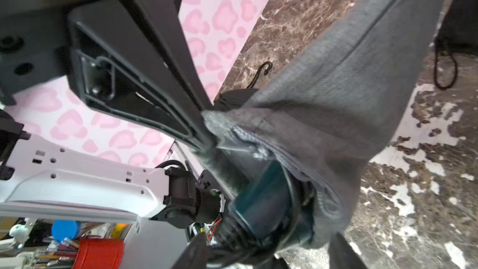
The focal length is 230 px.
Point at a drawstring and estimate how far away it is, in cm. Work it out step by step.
Location: (441, 47)
Edges: (445, 90), (446, 48)
Size in pixels = √((446 − 445)² + (90 − 48)²) = 42 px
True size ≈ 6.0 cm
Distance from the camera = focal length × true size / size in pixels = 230 × 6.0 / 42 = 32.9 cm
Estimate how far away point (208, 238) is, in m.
0.468
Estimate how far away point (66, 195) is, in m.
0.284
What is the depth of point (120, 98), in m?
0.131
